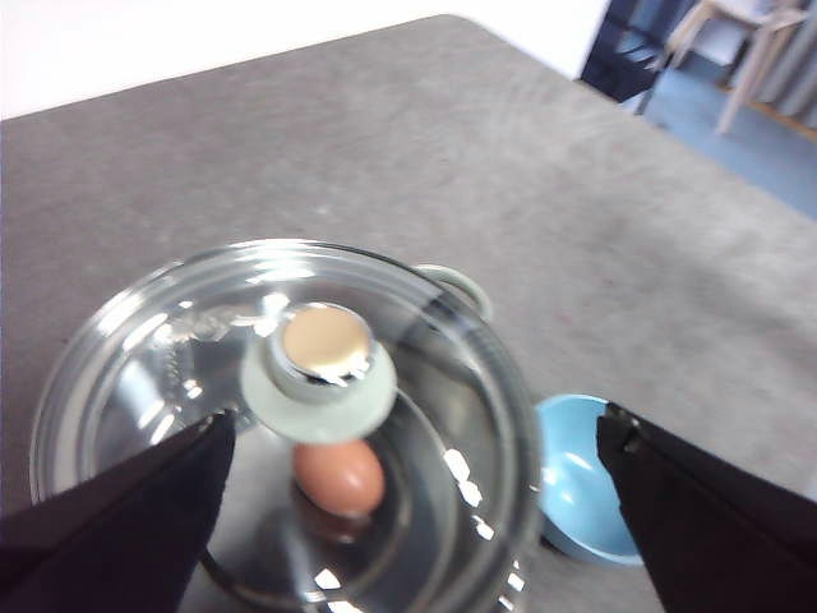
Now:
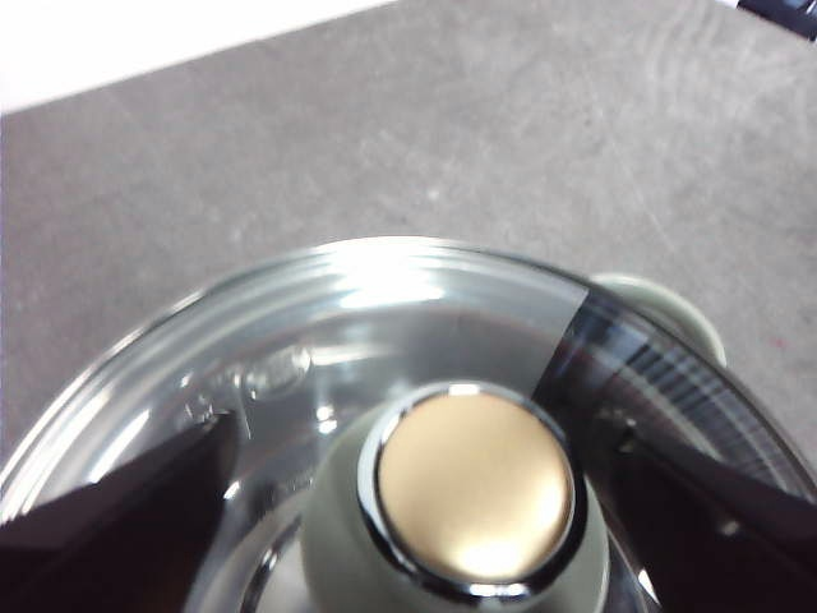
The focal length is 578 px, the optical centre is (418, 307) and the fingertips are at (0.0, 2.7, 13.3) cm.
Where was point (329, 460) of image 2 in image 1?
[255, 350]
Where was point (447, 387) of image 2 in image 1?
[311, 305]
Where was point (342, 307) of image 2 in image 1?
[258, 280]
